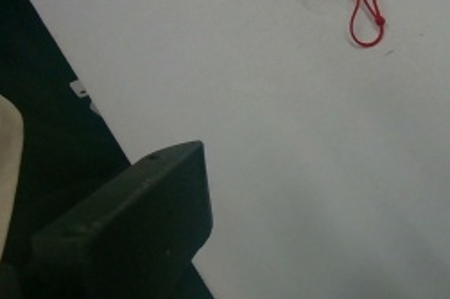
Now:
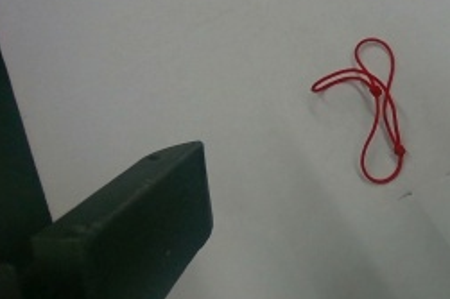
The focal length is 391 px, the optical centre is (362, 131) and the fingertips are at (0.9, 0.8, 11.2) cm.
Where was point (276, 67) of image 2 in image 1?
out of view
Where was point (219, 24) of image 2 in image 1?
out of view
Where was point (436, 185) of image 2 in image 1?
[412, 42]
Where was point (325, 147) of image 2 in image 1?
[319, 27]
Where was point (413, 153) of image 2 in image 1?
[390, 23]
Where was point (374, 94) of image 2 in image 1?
out of view
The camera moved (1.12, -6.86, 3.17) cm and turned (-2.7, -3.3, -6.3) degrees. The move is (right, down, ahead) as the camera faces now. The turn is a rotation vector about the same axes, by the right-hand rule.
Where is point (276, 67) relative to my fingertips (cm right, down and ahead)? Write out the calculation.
Match in image 1: out of view, so can't triangulate
Estimated depth: about 17.8 cm
Right of the camera = (x - centre x) * depth / focal length = (276 - 362) * 17.8 / 391 = -3.9 cm
Down from the camera = (y - centre y) * depth / focal length = (67 - 131) * 17.8 / 391 = -2.9 cm
From the fingertips = (right, down, depth) - fingertips = (-3.9, -2.9, 17.8) - (0.9, 0.8, 11.2) = (-4.8, -3.7, 6.6) cm
Between the fingers? no
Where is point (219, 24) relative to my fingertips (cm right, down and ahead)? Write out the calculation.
Match in image 1: out of view, so can't triangulate
Estimated depth: about 19.0 cm
Right of the camera = (x - centre x) * depth / focal length = (219 - 362) * 19.0 / 391 = -6.9 cm
Down from the camera = (y - centre y) * depth / focal length = (24 - 131) * 19.0 / 391 = -5.2 cm
From the fingertips = (right, down, depth) - fingertips = (-6.9, -5.2, 19.0) - (0.9, 0.8, 11.2) = (-7.8, -6.0, 7.8) cm
Between the fingers? no
